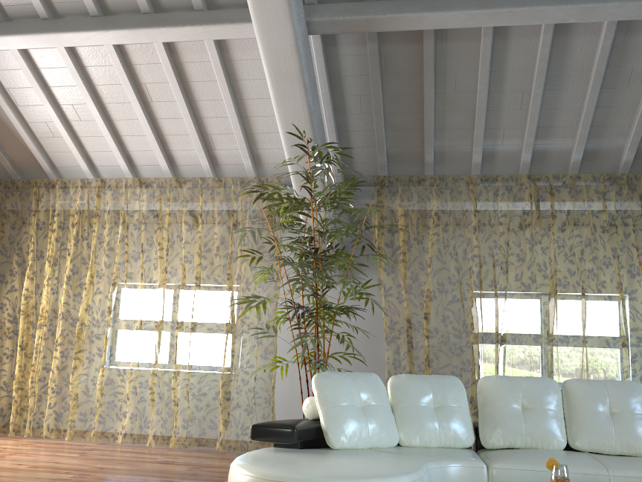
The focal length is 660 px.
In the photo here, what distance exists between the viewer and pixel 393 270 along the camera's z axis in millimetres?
12538

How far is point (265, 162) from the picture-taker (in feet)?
21.0

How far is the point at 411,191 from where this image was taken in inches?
490

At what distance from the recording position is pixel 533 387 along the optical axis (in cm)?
383

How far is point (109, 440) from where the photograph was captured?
1373 cm

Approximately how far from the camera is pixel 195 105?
5887mm

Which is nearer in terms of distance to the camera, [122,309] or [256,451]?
[256,451]

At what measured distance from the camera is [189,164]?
654 cm

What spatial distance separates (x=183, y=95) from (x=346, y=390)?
10.7 feet

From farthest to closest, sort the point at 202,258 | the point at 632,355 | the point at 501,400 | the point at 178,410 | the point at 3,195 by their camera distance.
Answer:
the point at 3,195
the point at 202,258
the point at 178,410
the point at 632,355
the point at 501,400

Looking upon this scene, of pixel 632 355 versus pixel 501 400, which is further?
pixel 632 355

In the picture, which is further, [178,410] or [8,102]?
[178,410]

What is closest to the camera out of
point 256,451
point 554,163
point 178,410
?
point 256,451

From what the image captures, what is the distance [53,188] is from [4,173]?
30.7 ft

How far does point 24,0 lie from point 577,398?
16.1 feet

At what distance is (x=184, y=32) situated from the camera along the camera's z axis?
495 cm

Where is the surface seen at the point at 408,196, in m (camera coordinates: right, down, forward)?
(1.60, -0.81, 12.09)

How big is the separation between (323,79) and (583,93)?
209 centimetres

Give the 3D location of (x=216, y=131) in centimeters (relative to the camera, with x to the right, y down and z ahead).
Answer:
(-97, -102, 612)

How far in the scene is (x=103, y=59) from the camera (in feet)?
18.3

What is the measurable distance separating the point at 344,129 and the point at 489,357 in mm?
6738

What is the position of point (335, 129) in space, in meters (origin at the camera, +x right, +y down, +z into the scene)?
(0.12, -0.99, 5.85)

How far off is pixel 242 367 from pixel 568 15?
10.1m
